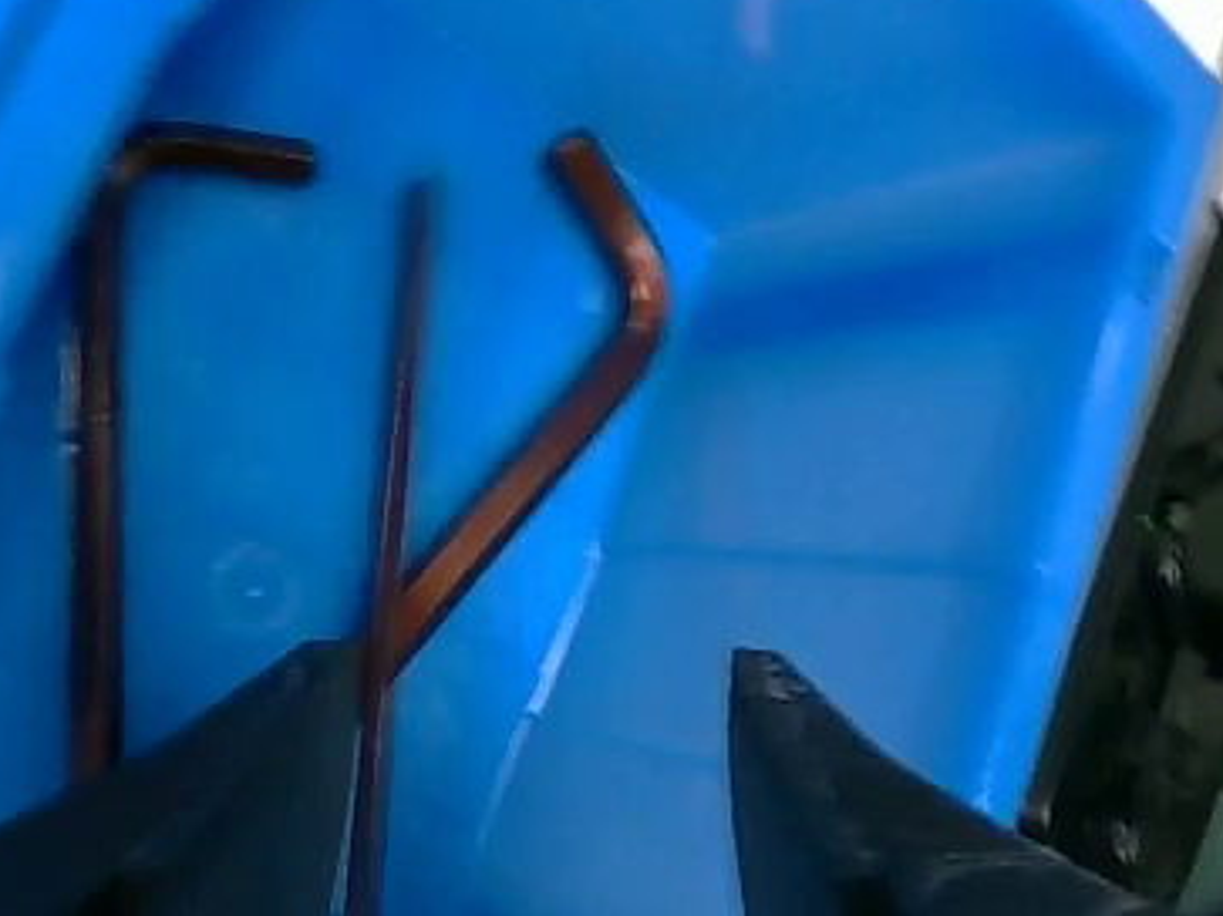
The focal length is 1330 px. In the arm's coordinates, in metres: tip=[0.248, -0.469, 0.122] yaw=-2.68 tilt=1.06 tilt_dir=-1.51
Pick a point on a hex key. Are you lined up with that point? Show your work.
Hex key: pixel (163, 146)
Going straight down, the gripper lands at: (228, 644)
Gap right in the picture ~ -0.016 m
Gap up in the picture ~ 0.084 m
Picture right, in the arm's axes = (cos(yaw), sin(yaw)) = (cos(-2.68), sin(-2.68)) = (-0.895, -0.445)
Picture up, in the arm's axes = (-sin(yaw), cos(yaw)) = (0.445, -0.895)
Move = gap right * picture right + gap up * picture up = -0.016 * (-0.895, -0.445) + 0.084 * (0.445, -0.895) = (0.052, -0.068) m
Goal = tip + move = (0.248, -0.469) + (0.052, -0.068) = (0.300, -0.537) m
Length of the move = sqrt(0.052**2 + (-0.068)**2) = 0.086 m
Lined up (within 0.02 m)? 0.086 >= 0.02, so no
